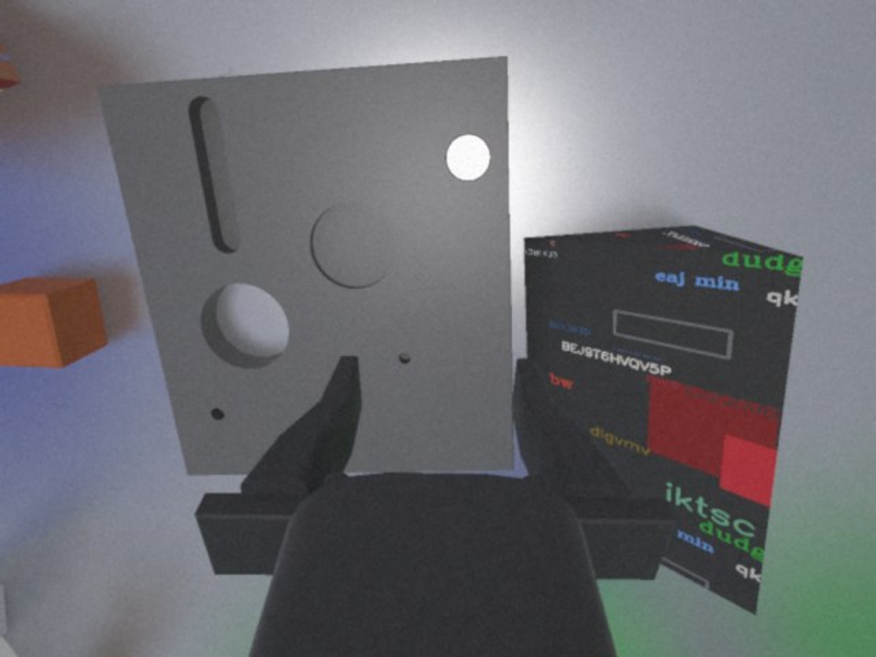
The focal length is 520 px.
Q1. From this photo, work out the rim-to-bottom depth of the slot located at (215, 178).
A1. 0.3 inches

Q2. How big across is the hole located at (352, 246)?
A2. 1.1 inches

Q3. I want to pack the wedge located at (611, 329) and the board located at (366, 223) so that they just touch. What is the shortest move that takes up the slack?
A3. 0.2 inches

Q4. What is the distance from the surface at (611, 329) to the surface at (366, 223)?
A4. 3.4 inches

